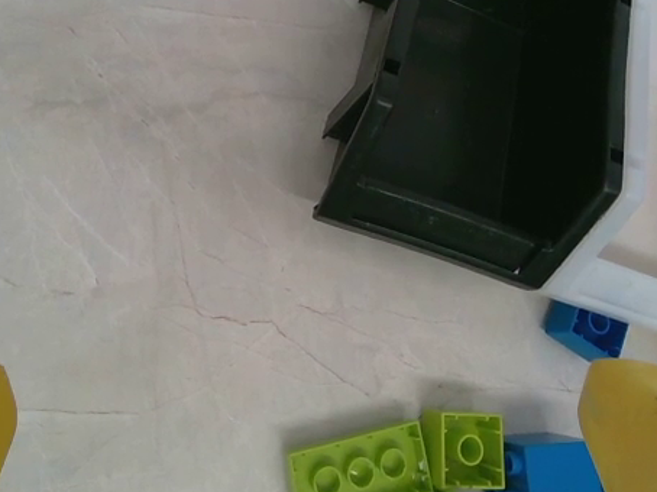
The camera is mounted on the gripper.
The side of the image the long lime green brick at pixel (375, 471) must move toward to reach the black bin at pixel (478, 125) is the right.
Vertical direction in the photo, the black bin at pixel (478, 125) to the long lime green brick at pixel (375, 471): down.
